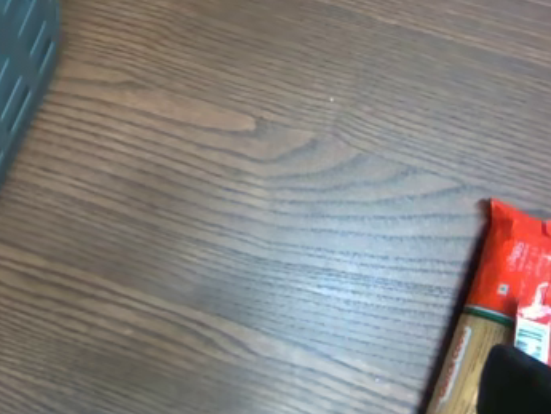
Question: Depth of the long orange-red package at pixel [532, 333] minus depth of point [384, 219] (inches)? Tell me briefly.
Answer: Depth difference is -1.8 inches.

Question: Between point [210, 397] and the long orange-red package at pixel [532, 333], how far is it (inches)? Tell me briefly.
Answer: ~6.8 inches

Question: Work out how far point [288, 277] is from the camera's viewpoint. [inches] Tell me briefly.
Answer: The depth is 12.4 inches.

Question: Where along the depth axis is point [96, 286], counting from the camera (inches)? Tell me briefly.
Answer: I'd estimate 11.8 inches.

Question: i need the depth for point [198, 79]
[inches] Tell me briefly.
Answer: Close to 12.8 inches.

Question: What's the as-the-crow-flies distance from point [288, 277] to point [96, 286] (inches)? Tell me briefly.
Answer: Close to 4.5 inches.

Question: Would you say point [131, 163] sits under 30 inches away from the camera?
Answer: Yes

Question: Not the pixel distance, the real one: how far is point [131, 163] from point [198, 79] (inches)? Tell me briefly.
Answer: Around 2.7 inches.

